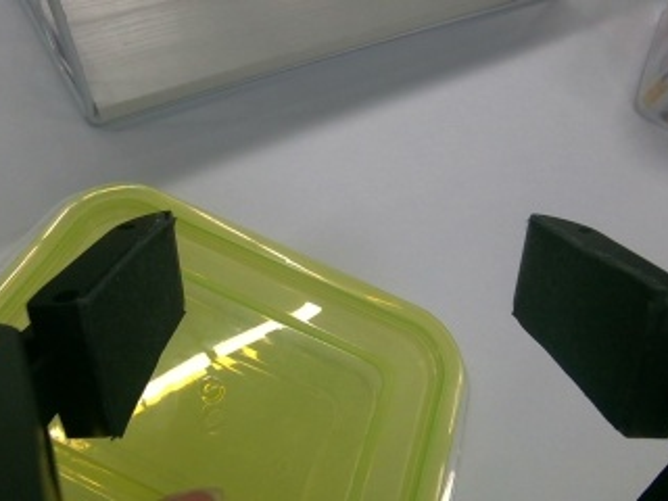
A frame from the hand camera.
nearest pick (the surface at x=481, y=134, the green box located at x=295, y=397): green box located at x=295, y=397
the surface at x=499, y=97 camera distance (metres): 0.316
the surface at x=203, y=445 z-depth (metres): 0.169
dist the surface at x=203, y=445 to the green box located at x=295, y=397 (metres): 0.039
d(the surface at x=236, y=261, the surface at x=481, y=134) (metres): 0.200
